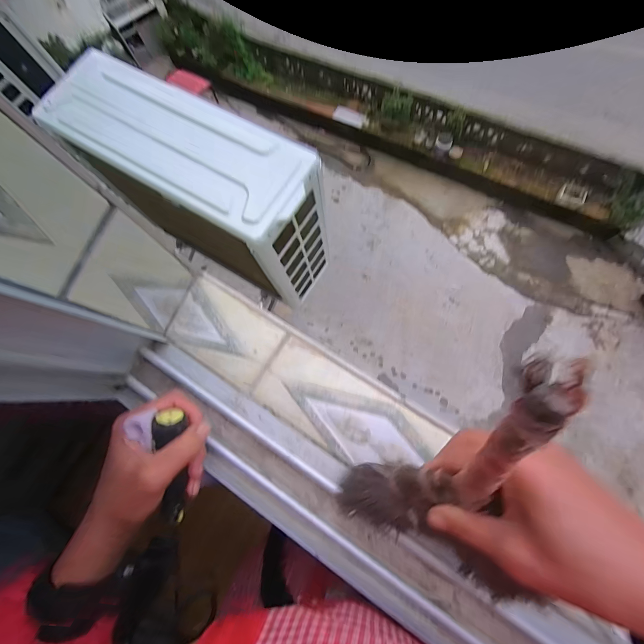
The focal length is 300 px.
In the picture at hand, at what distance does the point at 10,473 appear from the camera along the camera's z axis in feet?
3.466

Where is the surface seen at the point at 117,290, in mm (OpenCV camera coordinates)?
(-184, -28, 269)

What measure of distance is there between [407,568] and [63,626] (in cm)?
28.1

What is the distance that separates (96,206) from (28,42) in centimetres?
151.6

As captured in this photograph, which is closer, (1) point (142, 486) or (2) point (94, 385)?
(1) point (142, 486)

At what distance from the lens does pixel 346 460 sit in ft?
1.004

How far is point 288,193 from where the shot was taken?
2.184 feet

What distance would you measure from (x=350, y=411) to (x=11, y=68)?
1669 millimetres

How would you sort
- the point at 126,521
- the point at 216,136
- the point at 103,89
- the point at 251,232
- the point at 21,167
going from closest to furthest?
1. the point at 21,167
2. the point at 126,521
3. the point at 251,232
4. the point at 216,136
5. the point at 103,89

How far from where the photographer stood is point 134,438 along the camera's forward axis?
24.6cm

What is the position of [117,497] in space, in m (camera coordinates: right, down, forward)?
(-0.160, 0.138, 0.234)

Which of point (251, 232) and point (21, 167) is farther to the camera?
point (251, 232)

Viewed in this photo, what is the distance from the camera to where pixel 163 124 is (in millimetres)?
776

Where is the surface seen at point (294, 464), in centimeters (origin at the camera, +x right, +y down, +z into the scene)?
(-2.8, 14.4, 30.2)

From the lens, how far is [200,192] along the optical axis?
688 millimetres

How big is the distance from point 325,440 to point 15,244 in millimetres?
289

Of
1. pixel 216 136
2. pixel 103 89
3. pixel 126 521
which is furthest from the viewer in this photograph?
pixel 103 89

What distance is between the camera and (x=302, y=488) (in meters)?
0.298

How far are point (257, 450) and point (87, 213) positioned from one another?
0.256 meters

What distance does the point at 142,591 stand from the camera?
10.51 inches

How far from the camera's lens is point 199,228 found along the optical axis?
1.253m

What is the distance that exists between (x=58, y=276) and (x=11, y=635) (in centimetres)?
25.6

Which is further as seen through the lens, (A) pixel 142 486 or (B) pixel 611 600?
(A) pixel 142 486
